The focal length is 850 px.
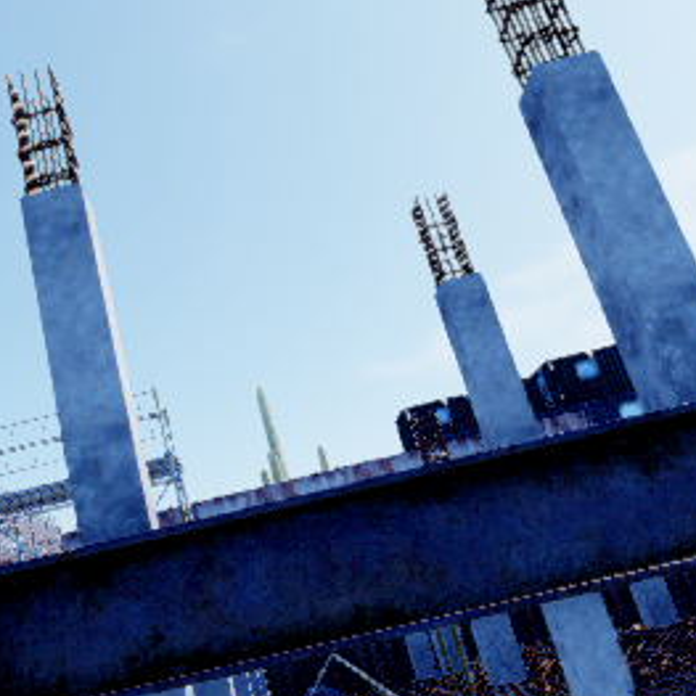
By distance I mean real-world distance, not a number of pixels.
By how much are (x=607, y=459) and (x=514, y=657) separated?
49.6ft

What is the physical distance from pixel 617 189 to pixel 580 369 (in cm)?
3216

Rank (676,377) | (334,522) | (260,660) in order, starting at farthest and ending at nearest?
1. (676,377)
2. (334,522)
3. (260,660)

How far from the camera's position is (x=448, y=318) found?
13319mm

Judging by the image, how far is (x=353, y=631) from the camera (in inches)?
85.9

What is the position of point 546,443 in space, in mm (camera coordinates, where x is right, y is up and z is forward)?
(463, -242, 2232)

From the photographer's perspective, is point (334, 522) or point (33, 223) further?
point (33, 223)

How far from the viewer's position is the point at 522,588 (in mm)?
2255

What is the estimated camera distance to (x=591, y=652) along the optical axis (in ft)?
38.1

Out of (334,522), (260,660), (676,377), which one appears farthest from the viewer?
(676,377)

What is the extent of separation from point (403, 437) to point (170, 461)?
27.5 m

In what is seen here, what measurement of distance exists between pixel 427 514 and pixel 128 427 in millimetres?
5213

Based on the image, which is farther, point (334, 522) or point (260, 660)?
point (334, 522)

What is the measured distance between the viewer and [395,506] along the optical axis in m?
2.30

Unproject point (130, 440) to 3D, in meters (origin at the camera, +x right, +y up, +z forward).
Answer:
(-1.89, -0.81, 7.02)

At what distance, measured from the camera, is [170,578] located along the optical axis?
2183mm

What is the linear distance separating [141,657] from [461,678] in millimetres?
18459

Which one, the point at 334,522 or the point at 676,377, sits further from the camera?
the point at 676,377

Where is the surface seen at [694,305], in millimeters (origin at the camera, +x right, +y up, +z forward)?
(2768, 330, 7797)

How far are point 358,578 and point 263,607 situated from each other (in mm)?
258

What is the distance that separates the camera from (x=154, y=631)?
7.01 feet

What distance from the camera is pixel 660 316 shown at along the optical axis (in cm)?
775

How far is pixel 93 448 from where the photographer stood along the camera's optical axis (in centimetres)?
697
